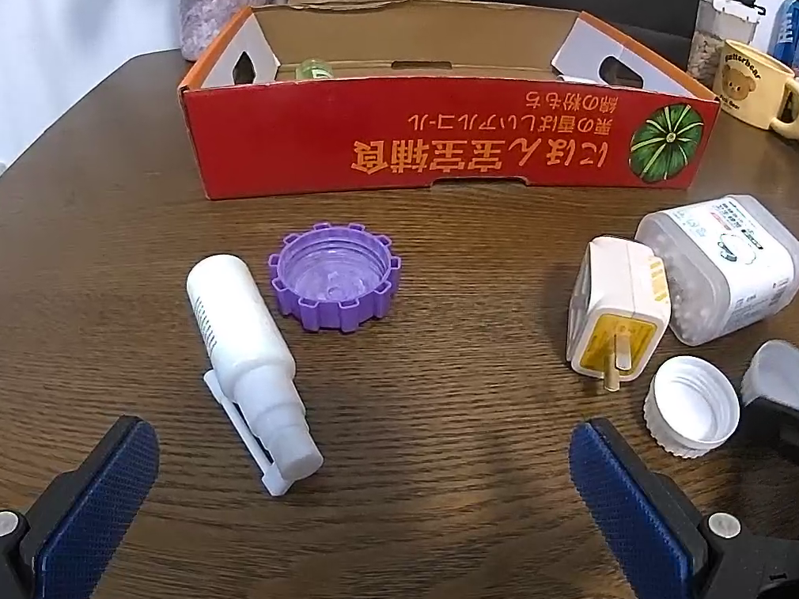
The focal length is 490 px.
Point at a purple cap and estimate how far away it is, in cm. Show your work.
Location: (334, 277)
Edge pixels: (268, 276), (399, 279)
Size in pixels = √((399 - 268)² + (279 - 276)²) = 131 px
Physical size ≈ 5.3 cm
Distance from the camera = focal length · physical size / size in pixels = 490 · 5.3 / 131 = 19.8 cm
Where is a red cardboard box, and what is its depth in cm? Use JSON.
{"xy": [445, 150], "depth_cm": 25.8}
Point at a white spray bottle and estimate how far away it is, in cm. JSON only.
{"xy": [251, 357], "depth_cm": 15.9}
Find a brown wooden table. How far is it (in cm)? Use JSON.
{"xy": [365, 566], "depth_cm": 12.9}
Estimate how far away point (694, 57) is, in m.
0.436
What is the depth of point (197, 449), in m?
0.159
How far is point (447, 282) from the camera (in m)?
0.220
